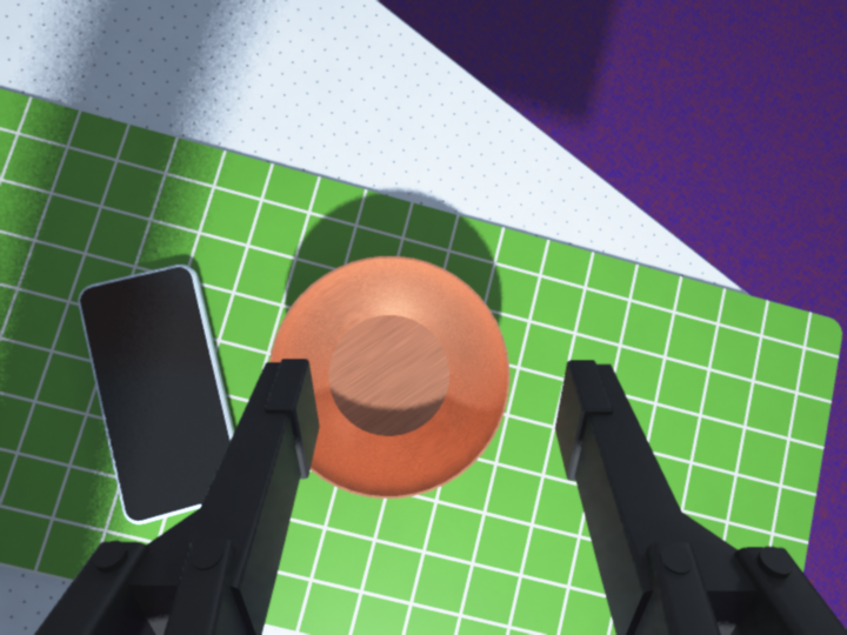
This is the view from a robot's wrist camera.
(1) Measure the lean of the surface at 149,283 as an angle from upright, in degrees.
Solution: 90
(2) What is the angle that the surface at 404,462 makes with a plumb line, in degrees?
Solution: 40
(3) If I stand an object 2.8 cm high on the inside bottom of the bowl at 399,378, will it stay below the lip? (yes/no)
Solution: yes
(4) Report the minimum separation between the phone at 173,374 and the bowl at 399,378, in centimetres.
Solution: 4.6
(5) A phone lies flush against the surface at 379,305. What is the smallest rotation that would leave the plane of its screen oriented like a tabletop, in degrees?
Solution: 45
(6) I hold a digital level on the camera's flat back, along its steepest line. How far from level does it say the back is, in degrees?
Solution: 8
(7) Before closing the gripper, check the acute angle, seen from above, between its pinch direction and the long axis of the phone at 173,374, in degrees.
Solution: 75
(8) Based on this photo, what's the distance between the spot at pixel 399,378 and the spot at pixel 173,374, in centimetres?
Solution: 14.3
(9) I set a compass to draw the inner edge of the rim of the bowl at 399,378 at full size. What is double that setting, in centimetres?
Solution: 13.9
